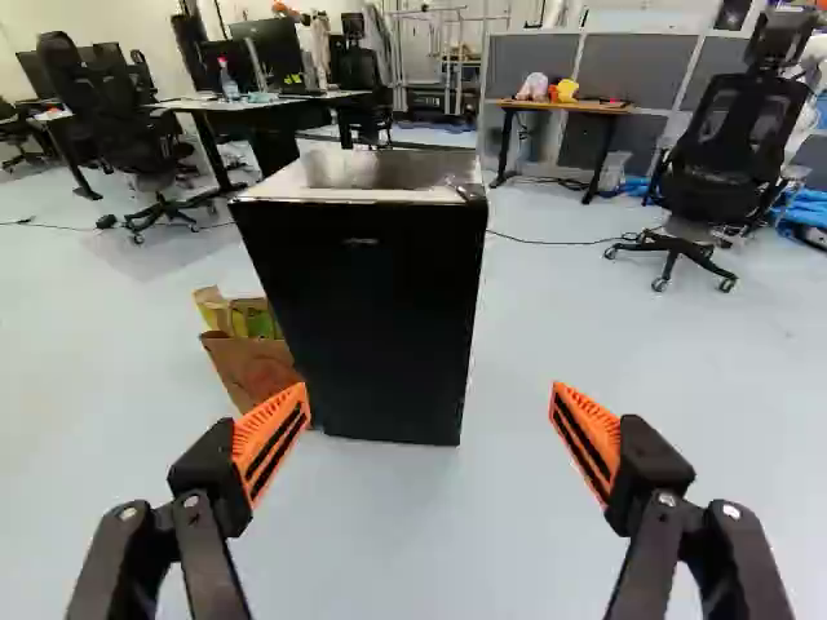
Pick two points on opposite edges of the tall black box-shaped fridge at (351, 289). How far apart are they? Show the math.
Physical span ≈ 44.2 cm
Opposite edges: (262, 283), (477, 299)
Span in pixels = √((477 - 262)² + (299 - 283)²) = 216 px
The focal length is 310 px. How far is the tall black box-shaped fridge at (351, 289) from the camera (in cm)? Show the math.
Distance = focal length × physical span / span in pixels = 310 × 44.2 / 216 = 63.4 cm
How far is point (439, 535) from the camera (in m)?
0.810
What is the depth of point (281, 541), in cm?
79.9
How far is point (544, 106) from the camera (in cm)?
236.8
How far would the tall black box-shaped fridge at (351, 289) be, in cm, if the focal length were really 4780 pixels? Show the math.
Distance = focal length × physical span / span in pixels = 4780 × 44.2 / 216 = 978.1 cm
